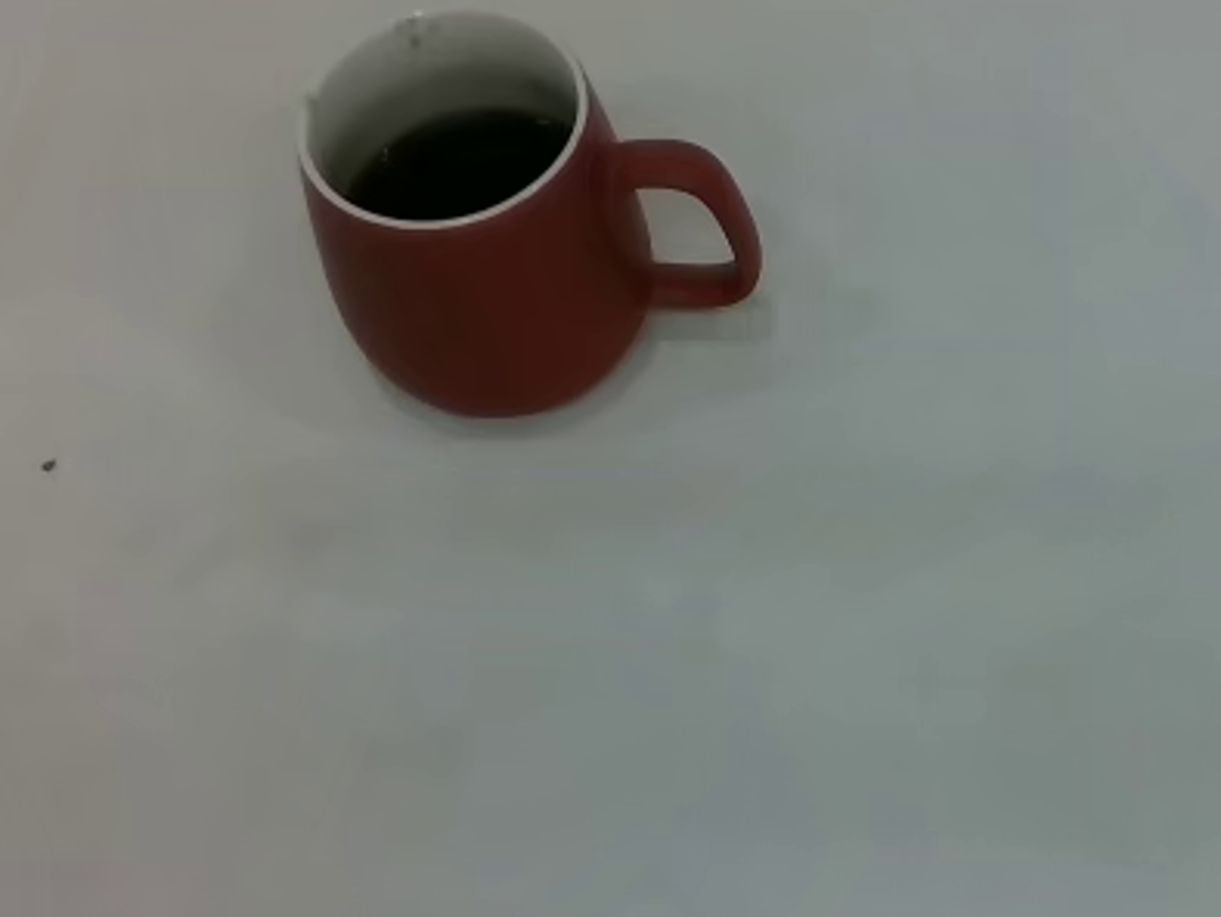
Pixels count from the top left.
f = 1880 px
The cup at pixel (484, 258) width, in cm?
9.5 cm
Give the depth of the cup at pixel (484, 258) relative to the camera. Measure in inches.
20.7 in
